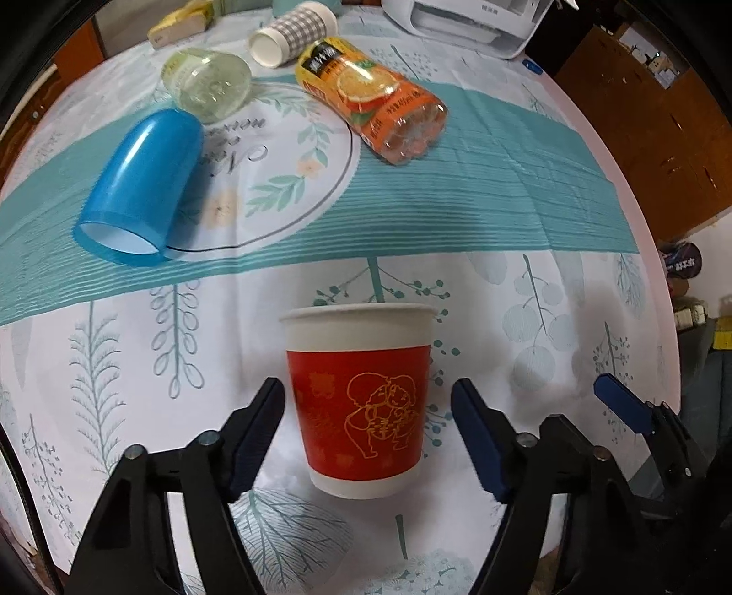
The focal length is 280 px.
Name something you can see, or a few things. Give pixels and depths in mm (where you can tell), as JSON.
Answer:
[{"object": "orange drink bottle", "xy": [370, 100], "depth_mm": 147}, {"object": "clear bottle", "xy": [208, 84]}, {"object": "checked paper cup", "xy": [293, 32]}, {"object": "blue plastic cup", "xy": [141, 187], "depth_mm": 108}]

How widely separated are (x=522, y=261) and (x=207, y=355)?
231mm

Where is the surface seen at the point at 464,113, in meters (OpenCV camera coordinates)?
(0.106, -0.210, 0.232)

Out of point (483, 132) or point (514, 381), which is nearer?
point (514, 381)

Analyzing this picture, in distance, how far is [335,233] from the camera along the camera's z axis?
172mm

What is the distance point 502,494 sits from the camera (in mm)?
61

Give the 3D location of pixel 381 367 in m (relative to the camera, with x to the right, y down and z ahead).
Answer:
(0.006, 0.019, 0.094)

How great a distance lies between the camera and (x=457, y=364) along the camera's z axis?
0.545ft

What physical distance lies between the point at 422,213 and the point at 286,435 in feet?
0.548

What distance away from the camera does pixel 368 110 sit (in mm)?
151

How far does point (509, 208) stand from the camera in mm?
206

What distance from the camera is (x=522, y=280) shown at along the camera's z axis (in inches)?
7.50

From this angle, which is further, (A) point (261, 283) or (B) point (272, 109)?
(B) point (272, 109)

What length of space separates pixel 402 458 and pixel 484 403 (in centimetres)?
3.8

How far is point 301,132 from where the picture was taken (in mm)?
188

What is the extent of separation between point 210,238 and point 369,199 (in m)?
0.109

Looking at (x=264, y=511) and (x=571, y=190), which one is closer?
(x=264, y=511)

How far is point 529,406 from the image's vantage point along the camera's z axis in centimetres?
16.7
